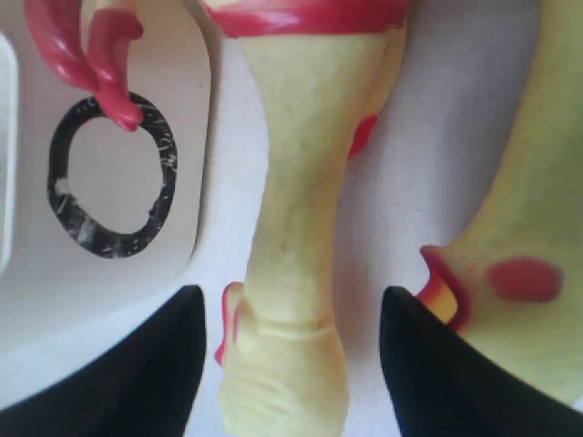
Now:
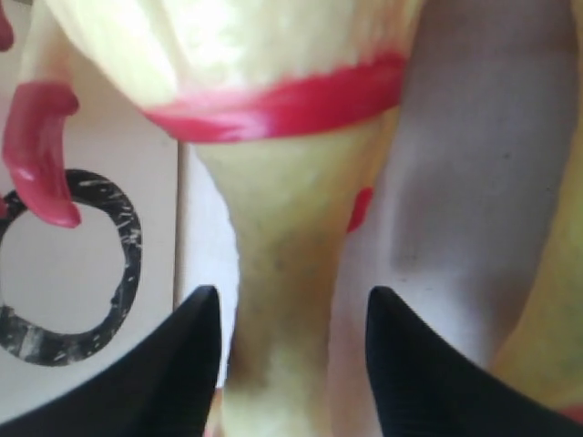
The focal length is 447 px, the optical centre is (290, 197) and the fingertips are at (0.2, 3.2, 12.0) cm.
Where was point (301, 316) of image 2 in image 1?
[317, 191]
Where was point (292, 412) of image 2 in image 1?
[304, 274]
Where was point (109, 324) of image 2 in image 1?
[146, 232]
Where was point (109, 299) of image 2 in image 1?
[148, 210]
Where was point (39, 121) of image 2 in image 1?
[114, 38]
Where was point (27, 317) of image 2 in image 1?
[85, 209]
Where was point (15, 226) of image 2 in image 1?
[83, 130]
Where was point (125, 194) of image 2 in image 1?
[166, 122]
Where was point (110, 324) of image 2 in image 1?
[147, 232]
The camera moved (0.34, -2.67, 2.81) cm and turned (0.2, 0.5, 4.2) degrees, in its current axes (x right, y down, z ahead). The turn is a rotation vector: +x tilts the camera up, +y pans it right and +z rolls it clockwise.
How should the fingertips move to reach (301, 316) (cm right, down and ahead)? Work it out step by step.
Match in image 1: (317, 191)
Lens distortion: small
Corrected for the turn = (317, 191) rotated by (-0.2, -0.5, -4.2) degrees = (313, 191)
Parallax in y = 191 - 316 = -125 px
Pixels from centre = 191 - 197 = -6 px
Depth = (focal length · move down - pixels from centre · move ahead) / parallax = (447 · (-2.67) - (-6) · 2.81) / (-125) = (-1193.49 - (-16.86)) / (-125) = -1176.63 / (-125) = 9.4 cm
Right of the camera = (x - centre x) · depth / focal length = (301 - 290) · 9.4 / 447 = 0.2 cm
Down from the camera = (y - centre y) · depth / focal length = (316 - 197) · 9.4 / 447 = 2.5 cm
Offset = (right, down, depth) - fingertips = (0.2, 2.5, 9.4) - (0.2, 3.2, 12.0) = (0.0, -0.7, -2.6) cm
Between the fingers? maybe
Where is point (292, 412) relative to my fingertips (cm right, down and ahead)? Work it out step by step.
Match in image 1: (304, 274)
Lens distortion: small
Corrected for the turn = (304, 274) rotated by (-0.2, -0.5, -4.2) degrees = (306, 274)
Parallax in y = 274 - 412 = -138 px
Pixels from centre = 274 - 197 = 77 px
Depth = (focal length · move down - pixels from centre · move ahead) / parallax = (447 · (-2.67) - 77 · 2.81) / (-138) = (-1193.49 - 216.37) / (-138) = -1409.86 / (-138) = 10.2 cm
Right of the camera = (x - centre x) · depth / focal length = (292 - 290) · 10.2 / 447 = 0.0 cm
Down from the camera = (y - centre y) · depth / focal length = (412 - 197) · 10.2 / 447 = 4.9 cm
Offset = (right, down, depth) - fingertips = (0.0, 4.9, 10.2) - (0.2, 3.2, 12.0) = (-0.2, 1.7, -1.8) cm
Between the fingers? yes
